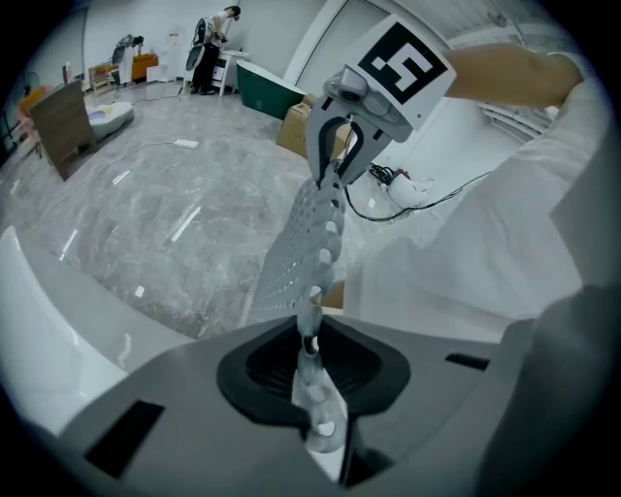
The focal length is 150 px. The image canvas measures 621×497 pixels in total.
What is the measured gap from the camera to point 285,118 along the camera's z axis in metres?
1.338

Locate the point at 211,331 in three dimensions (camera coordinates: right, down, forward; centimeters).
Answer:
(-50.6, 44.2, 61.2)

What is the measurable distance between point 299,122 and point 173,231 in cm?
162.0

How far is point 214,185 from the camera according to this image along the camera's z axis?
989 millimetres

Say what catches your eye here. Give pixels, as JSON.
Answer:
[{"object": "bath mat", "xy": [302, 237]}]

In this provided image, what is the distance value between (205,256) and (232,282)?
0.231 metres

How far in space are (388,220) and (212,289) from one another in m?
2.187

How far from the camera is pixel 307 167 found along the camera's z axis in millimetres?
1624

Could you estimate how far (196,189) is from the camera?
0.906 m

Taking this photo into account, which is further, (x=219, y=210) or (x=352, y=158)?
(x=219, y=210)

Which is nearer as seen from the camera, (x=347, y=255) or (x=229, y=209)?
(x=229, y=209)

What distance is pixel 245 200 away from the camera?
1.058m

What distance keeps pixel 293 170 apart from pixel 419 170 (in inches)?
107.87

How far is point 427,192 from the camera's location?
2.058 m

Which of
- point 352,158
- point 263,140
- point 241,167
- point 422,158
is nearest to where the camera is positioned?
point 352,158

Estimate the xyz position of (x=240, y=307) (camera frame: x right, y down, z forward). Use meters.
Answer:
(-0.381, 0.339, 0.735)

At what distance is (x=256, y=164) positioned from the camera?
1289mm

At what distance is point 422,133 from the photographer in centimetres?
203.8
